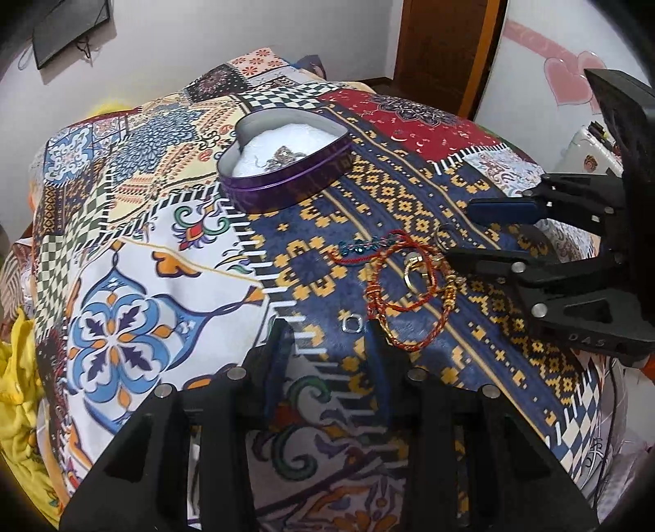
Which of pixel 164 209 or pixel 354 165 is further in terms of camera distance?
pixel 354 165

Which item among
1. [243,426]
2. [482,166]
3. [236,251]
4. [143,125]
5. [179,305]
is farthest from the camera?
[143,125]

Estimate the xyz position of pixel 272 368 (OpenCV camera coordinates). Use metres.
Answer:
(-0.020, 0.038, 0.083)

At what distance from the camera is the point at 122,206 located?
0.164 metres

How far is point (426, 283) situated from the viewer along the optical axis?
0.135 m

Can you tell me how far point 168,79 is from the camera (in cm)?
78.8

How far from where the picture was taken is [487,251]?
0.118 metres

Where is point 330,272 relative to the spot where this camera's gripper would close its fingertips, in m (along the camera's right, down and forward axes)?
(0.001, -0.030, 0.013)

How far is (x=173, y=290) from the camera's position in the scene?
0.128 m

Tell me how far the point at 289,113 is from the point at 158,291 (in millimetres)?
177

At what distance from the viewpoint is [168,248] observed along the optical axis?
0.145 metres

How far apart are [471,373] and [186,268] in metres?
0.173

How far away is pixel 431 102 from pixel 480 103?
0.862 metres

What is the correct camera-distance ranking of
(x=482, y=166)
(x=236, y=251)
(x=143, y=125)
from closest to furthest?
(x=236, y=251)
(x=482, y=166)
(x=143, y=125)

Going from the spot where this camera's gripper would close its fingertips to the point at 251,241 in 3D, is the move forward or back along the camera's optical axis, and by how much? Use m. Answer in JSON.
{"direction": "forward", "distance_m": 0.028}

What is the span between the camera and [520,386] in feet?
0.300

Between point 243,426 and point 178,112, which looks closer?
point 243,426

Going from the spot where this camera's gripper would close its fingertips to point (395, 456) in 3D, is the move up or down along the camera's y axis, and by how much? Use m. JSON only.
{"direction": "down", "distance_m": 0.045}

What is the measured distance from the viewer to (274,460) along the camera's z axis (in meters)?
0.070

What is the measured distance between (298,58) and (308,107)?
1.419 m

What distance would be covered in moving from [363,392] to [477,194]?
161mm

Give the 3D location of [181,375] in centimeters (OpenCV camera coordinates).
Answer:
(-6.7, 5.1, 9.3)

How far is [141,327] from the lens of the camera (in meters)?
0.104

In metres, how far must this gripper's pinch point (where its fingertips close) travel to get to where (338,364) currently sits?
0.023

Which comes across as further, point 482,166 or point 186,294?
point 482,166

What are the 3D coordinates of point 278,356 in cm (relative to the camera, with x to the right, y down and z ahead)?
(-1.9, 3.6, 9.2)

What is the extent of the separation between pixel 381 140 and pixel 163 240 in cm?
19.9
